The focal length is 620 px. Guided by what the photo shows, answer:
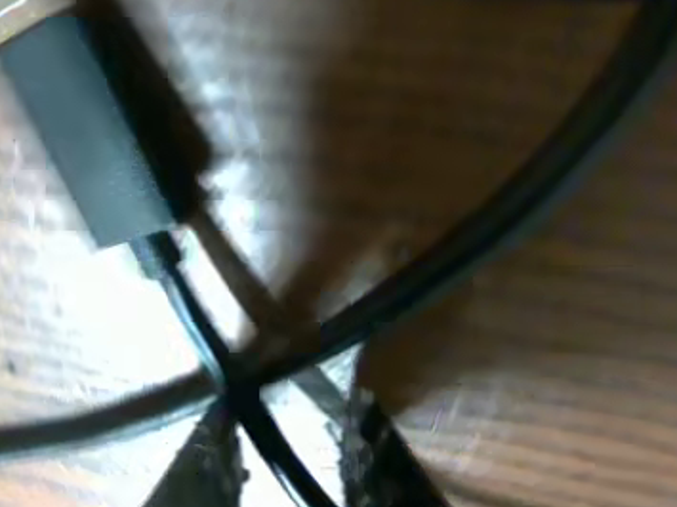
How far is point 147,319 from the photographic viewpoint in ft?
0.31

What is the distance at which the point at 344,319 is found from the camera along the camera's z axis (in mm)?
89

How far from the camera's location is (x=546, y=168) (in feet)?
0.25

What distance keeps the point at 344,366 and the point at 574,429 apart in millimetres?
36

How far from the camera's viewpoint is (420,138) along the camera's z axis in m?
0.07

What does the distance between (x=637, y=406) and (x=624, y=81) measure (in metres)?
0.05

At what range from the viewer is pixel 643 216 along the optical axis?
0.256 ft

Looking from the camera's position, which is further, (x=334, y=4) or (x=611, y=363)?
(x=611, y=363)

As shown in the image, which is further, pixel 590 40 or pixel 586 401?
pixel 586 401

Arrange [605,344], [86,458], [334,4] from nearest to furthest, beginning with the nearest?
[334,4] < [605,344] < [86,458]

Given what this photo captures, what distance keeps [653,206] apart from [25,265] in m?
0.09

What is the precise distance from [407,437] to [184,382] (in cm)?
3.7

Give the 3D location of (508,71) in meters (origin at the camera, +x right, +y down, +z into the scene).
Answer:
(0.019, -0.020, 0.070)

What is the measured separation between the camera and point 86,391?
0.10 metres

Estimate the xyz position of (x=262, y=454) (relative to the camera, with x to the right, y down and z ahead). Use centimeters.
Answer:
(-1.3, 3.3, 10.2)

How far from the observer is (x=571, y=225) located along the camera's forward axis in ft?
0.26

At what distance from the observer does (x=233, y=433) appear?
96mm
